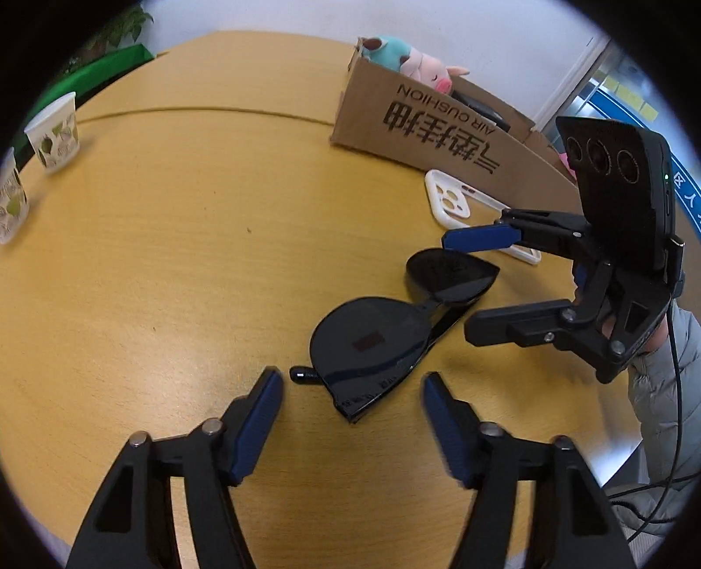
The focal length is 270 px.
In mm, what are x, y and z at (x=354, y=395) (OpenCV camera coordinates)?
(1, 42, 117)

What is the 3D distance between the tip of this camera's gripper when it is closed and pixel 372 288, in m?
0.054

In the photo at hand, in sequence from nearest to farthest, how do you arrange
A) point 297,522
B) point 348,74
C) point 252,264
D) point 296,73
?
point 297,522
point 252,264
point 296,73
point 348,74

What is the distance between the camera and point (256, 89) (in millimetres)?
243

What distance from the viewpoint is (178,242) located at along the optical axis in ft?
0.439

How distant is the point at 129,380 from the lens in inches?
3.74

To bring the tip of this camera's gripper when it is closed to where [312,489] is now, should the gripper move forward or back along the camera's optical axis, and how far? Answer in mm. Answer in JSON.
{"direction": "back", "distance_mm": 28}

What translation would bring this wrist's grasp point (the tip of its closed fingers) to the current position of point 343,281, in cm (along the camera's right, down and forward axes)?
(-0.5, -4.7, 2.6)

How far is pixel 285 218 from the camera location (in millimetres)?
165

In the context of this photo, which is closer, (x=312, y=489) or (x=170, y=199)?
(x=312, y=489)

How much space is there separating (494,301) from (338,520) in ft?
0.609

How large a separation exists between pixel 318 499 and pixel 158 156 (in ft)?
0.872

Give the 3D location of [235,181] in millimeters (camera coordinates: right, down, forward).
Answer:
(-84, -87, 167)

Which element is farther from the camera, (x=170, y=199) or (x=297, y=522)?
(x=170, y=199)

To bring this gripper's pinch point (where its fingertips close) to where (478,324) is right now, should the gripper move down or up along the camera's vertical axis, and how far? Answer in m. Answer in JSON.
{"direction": "up", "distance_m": 0.025}

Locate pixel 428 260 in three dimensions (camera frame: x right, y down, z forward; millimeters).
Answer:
(48, -26, 162)

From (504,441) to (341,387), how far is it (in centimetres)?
7.4

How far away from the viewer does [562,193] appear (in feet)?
0.739

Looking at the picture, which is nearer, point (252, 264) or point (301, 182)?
point (252, 264)

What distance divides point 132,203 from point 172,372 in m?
0.127

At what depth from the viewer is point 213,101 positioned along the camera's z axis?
0.210 metres

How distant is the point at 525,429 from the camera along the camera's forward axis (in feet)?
0.492

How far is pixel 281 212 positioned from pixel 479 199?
0.212 metres

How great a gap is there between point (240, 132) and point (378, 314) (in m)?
0.207

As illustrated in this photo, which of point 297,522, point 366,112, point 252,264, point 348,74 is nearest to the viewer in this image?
point 297,522

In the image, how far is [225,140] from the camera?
18.5 centimetres

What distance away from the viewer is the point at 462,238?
0.172 meters
